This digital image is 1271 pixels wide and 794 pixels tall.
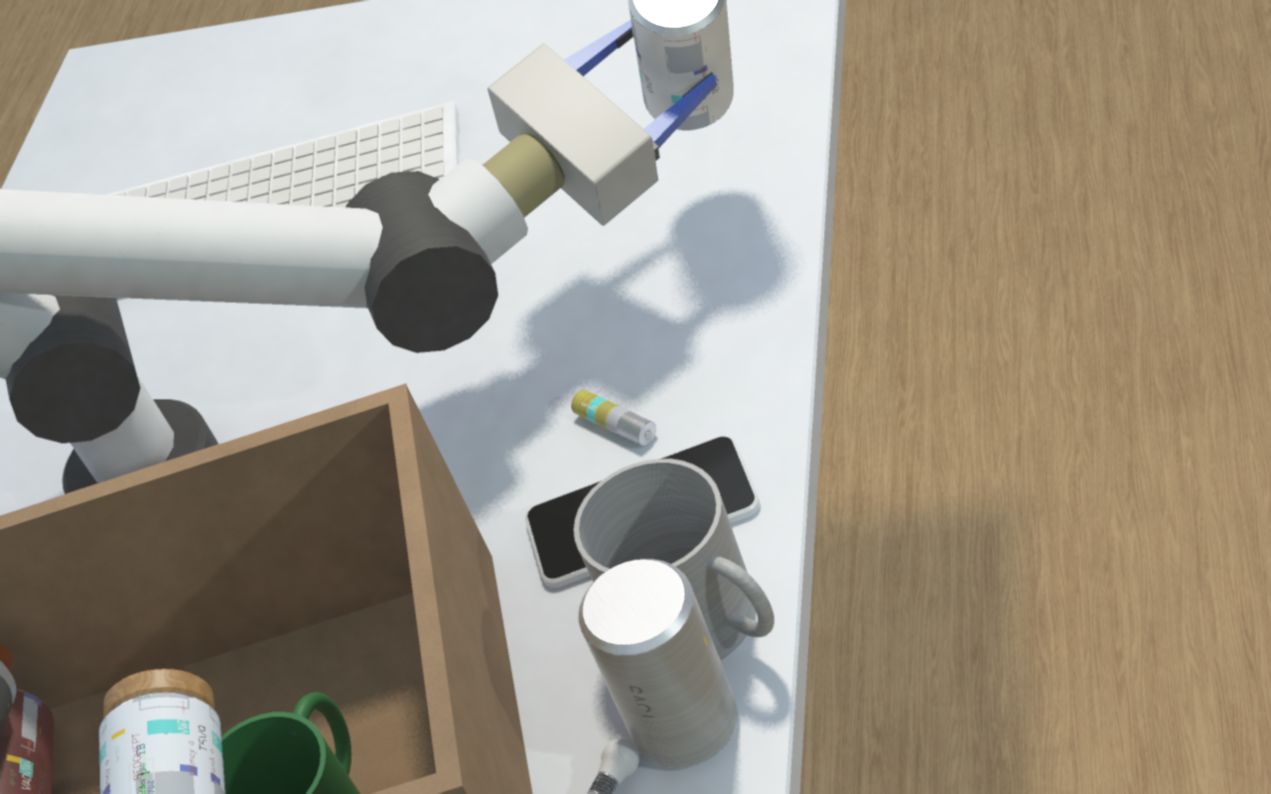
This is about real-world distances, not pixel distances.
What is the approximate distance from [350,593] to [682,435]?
9.73 inches

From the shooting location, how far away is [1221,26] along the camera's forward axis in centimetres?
294.0

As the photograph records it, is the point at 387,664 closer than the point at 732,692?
No

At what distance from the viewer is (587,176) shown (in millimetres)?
1306

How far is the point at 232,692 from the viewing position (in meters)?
1.289

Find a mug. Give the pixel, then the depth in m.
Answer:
(669,529), 1.245 m

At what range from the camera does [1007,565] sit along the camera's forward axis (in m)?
2.366

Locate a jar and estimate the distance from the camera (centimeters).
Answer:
(161, 735), 105.3 centimeters

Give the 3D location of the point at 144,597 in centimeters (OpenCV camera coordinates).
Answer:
(-31.4, 12.9, 126.5)

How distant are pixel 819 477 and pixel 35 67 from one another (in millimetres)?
1982

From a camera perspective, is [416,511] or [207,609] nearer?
[416,511]

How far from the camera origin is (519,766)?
3.811ft

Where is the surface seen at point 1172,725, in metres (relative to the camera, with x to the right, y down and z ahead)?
(0.586, 0.358, 2.160)

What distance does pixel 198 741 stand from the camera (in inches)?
41.78

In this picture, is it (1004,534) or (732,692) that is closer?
(732,692)

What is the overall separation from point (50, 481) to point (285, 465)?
356mm

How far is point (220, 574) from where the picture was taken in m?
1.263

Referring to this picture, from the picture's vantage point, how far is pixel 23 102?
3.686 meters

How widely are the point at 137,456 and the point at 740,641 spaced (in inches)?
18.34
